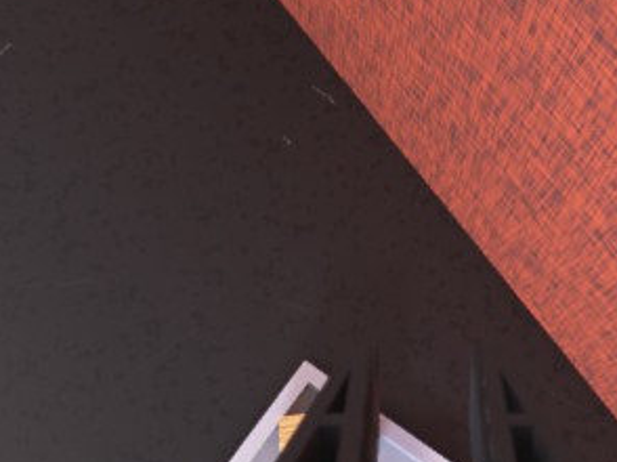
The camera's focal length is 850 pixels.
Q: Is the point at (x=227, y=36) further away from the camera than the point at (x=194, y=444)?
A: yes
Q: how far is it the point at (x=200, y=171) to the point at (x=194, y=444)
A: The distance of the point at (x=200, y=171) from the point at (x=194, y=444) is about 14.5 centimeters.
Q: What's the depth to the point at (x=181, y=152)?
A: From the viewpoint of this photo, the point at (x=181, y=152) is 47.8 centimeters away.
